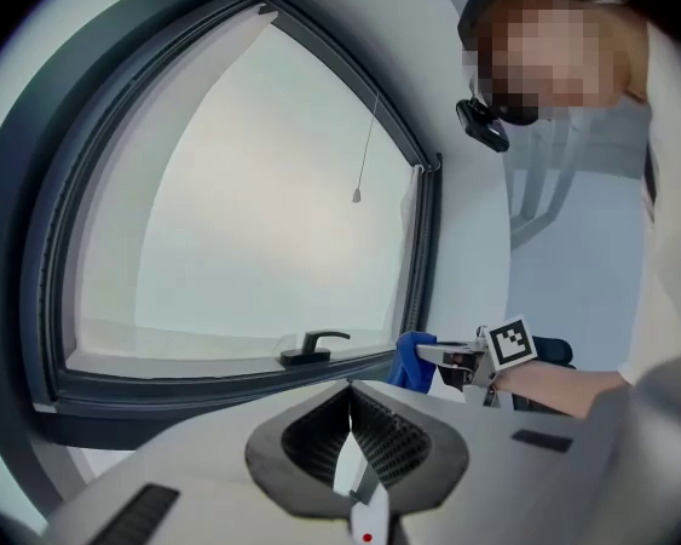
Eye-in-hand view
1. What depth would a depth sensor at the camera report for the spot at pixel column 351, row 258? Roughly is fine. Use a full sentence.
The depth of the spot at pixel column 351, row 258 is 46 cm.
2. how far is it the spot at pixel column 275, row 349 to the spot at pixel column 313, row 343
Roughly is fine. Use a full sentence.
The real-world distance between the spot at pixel column 275, row 349 and the spot at pixel column 313, row 343 is approximately 8 cm.
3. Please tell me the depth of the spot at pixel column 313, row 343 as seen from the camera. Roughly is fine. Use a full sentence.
The depth of the spot at pixel column 313, row 343 is 35 cm.
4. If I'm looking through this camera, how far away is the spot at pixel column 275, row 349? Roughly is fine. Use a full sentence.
In camera coordinates, the spot at pixel column 275, row 349 has a depth of 32 cm.
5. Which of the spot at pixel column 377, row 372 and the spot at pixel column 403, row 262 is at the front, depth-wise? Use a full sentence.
Of the spot at pixel column 377, row 372 and the spot at pixel column 403, row 262, the camera is closer to the spot at pixel column 377, row 372.
